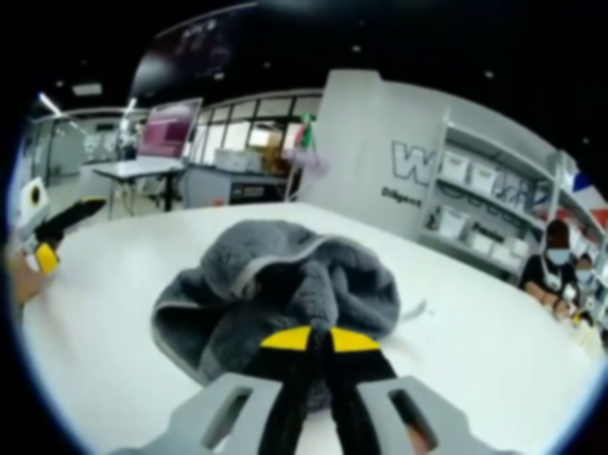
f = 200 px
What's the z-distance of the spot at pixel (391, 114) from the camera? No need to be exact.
about 7 feet
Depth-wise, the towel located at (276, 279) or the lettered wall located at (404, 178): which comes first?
the towel
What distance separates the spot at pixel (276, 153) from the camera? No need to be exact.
about 9 feet
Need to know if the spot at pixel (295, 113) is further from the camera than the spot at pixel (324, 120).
yes
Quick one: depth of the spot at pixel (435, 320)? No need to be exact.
about 1 foot
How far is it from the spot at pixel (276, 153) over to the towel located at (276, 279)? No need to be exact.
about 9 feet
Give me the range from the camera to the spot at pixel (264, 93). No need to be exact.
about 12 feet
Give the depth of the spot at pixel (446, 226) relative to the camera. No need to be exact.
about 6 feet
